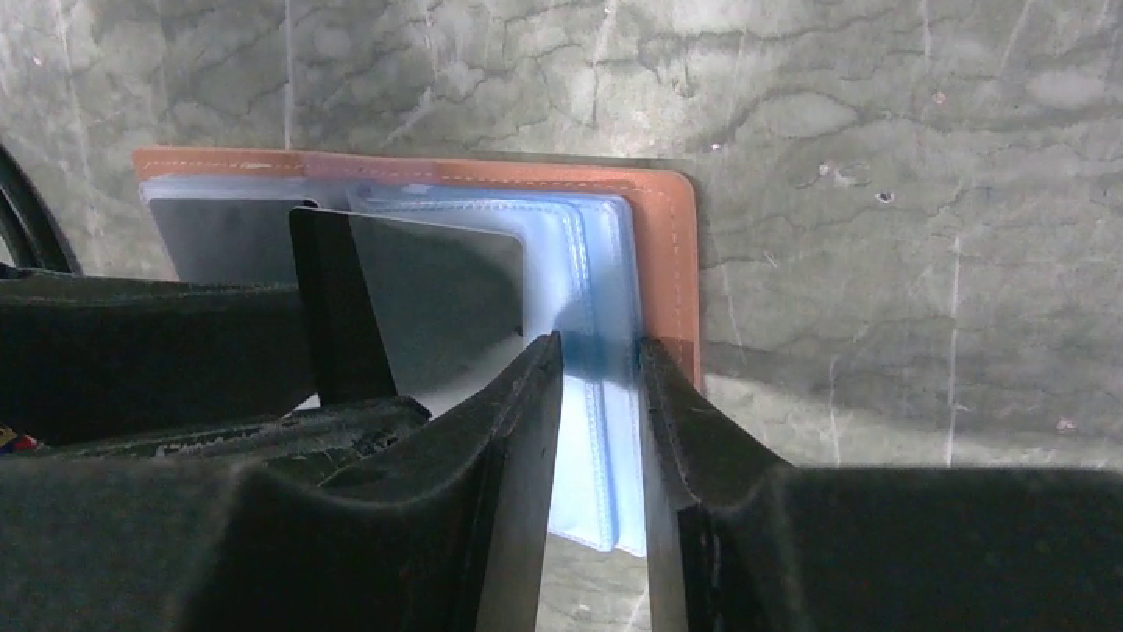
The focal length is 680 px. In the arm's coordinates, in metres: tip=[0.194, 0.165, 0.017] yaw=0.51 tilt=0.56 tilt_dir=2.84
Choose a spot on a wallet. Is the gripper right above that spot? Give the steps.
Wallet: at (563, 237)
Where the gripper would land: (600, 346)
Gap right in the image ≈ -0.008 m
Gap up in the image ≈ 0.025 m
Image right, in the arm's axes = (cos(yaw), sin(yaw)) = (cos(0.51), sin(0.51)) = (0.873, 0.488)
Image up, in the arm's axes = (-sin(yaw), cos(yaw)) = (-0.488, 0.873)
Move = gap right · image right + gap up · image up = -0.008 · (0.873, 0.488) + 0.025 · (-0.488, 0.873) = (-0.019, 0.018) m
New position = tip + move = (0.194, 0.165) + (-0.019, 0.018) = (0.175, 0.183) m
Distance to move = √((-0.019)² + 0.018²) = 0.026 m
Lined up (within 0.02 m)? 0.026 ≥ 0.02, so no
